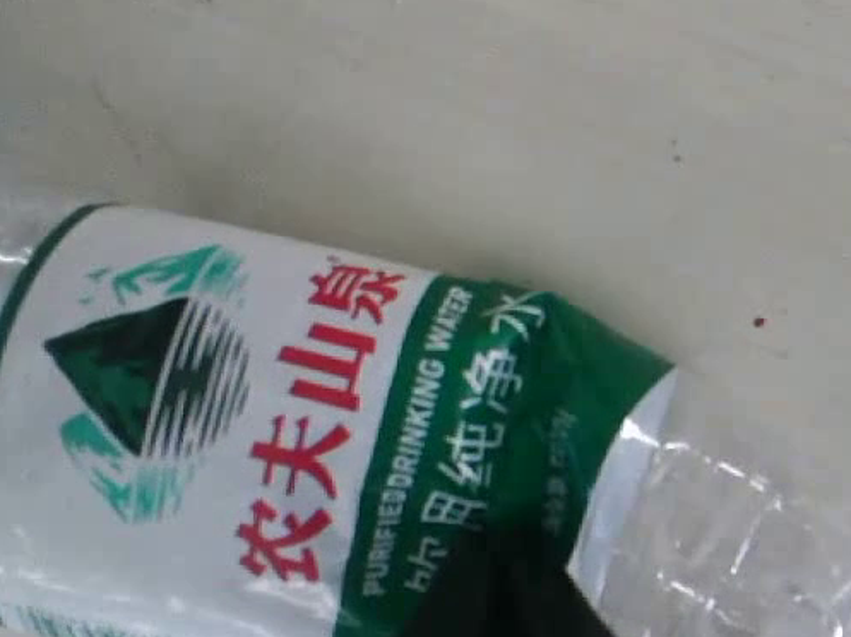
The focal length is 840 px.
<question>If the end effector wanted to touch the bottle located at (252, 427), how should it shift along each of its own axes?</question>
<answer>3.6 cm to the left, 2.2 cm up, 0.7 cm forward</answer>
